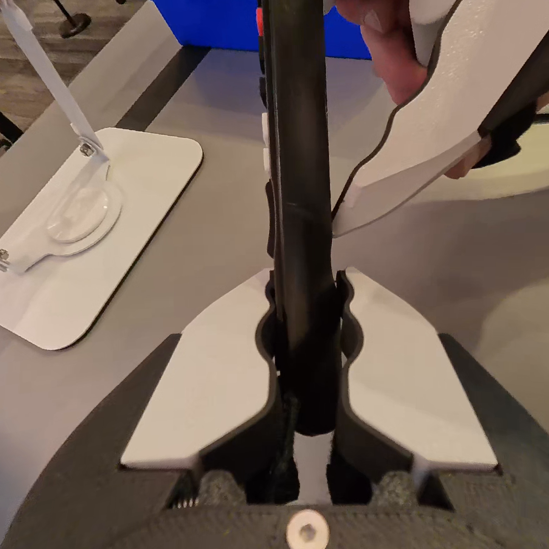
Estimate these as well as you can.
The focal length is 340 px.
Depth to the spot at pixel (197, 375), please. (in centimetres)
8.0 cm
Distance of the spot at pixel (29, 139) from the lens (centimetres)?
46.5 cm
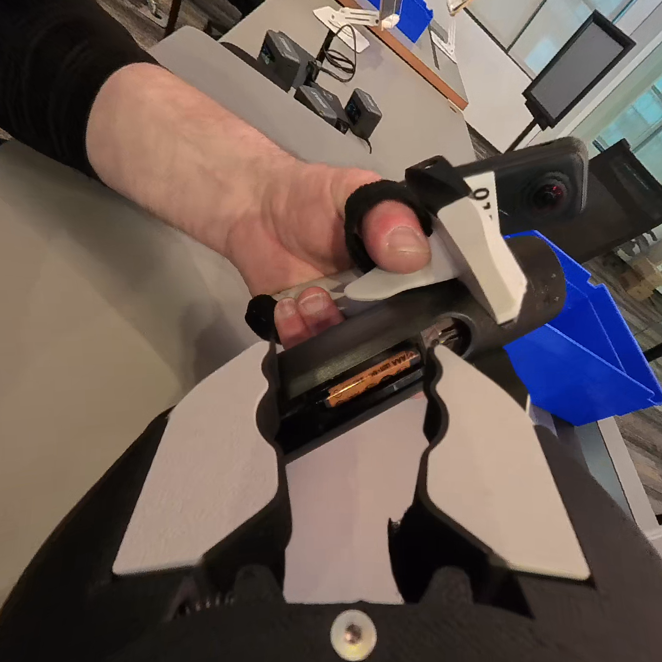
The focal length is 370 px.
Depth to the spot at pixel (424, 57), please. (in centimetres)
163.7 cm
Distance of the spot at pixel (159, 304) from the lens (centimetres)?
26.3 cm
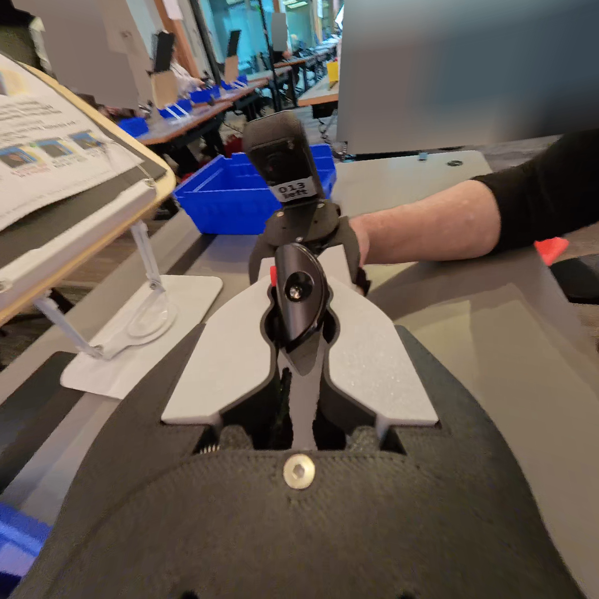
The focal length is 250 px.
Depth to the spot at pixel (570, 502), please. (in centimetres)
18.5 cm
Distance of the spot at pixel (476, 236) from the lens (centimetres)?
32.9 cm
